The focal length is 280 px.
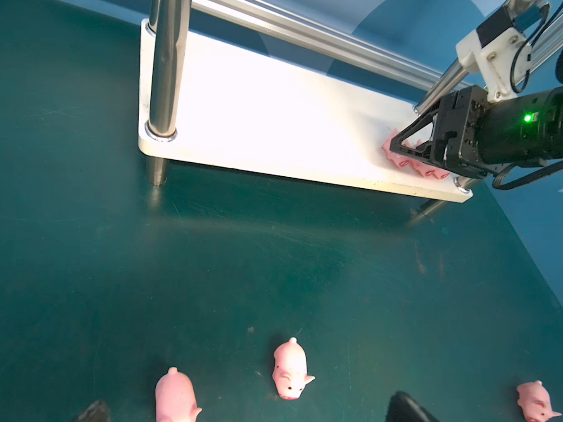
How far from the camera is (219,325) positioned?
0.255 meters

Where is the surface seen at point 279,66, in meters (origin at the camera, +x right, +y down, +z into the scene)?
(-0.008, -0.190, 0.426)

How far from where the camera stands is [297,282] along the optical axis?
32.3 centimetres

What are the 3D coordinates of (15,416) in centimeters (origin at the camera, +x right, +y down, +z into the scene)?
(-18.4, 13.1, 15.6)

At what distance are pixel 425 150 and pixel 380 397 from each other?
0.265m

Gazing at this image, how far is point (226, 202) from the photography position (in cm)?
33.6

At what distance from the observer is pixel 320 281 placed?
33.9cm

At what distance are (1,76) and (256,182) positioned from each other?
303 mm

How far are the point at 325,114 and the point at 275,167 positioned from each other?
13.6cm

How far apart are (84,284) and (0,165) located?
13.8 cm

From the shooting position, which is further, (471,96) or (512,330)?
(512,330)

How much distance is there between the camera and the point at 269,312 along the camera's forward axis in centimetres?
28.6

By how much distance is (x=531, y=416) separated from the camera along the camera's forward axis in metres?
0.368

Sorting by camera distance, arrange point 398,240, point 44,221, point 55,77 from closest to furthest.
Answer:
point 44,221
point 55,77
point 398,240

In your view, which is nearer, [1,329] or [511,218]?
[1,329]

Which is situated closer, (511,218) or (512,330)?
(512,330)

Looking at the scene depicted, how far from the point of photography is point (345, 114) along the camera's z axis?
1.440 feet

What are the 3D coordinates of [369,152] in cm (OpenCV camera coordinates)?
(11.6, -7.0, 41.1)

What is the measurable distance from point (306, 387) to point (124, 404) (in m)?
0.166

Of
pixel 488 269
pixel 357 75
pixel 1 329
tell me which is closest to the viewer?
pixel 1 329

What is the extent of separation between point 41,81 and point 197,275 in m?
0.277

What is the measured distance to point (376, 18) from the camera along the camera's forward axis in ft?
1.799

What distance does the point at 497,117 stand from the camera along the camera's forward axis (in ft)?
0.986
